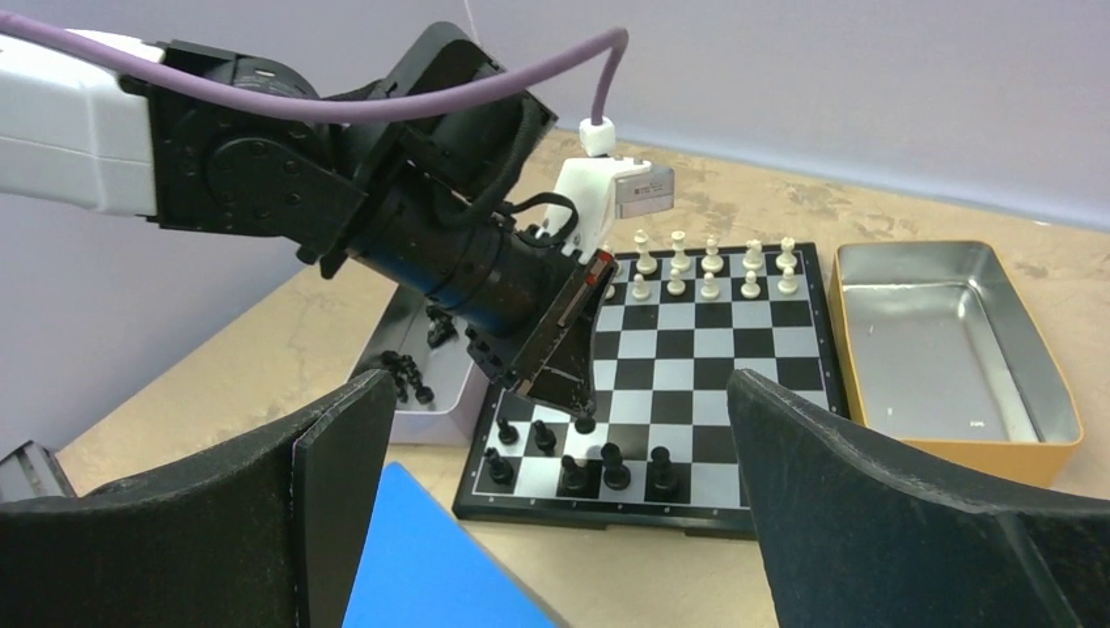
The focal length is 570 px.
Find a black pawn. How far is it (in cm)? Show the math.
Position in the image: (614, 476)
Endpoints: (614, 443), (617, 489)
Size in the image = sqrt((617 - 614)**2 + (489 - 443)**2) = 46 px
Actual size ~ 3.1 cm
Distance from the camera = focal length * actual size / size in the image = 570 * 3.1 / 46 = 38.4 cm
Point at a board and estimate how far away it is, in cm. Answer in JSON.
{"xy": [672, 340], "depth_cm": 48.1}
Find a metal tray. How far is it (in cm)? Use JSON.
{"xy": [957, 386], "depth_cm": 41.0}
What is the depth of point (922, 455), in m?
0.089
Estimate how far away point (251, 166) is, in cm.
21.8
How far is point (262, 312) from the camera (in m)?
0.672
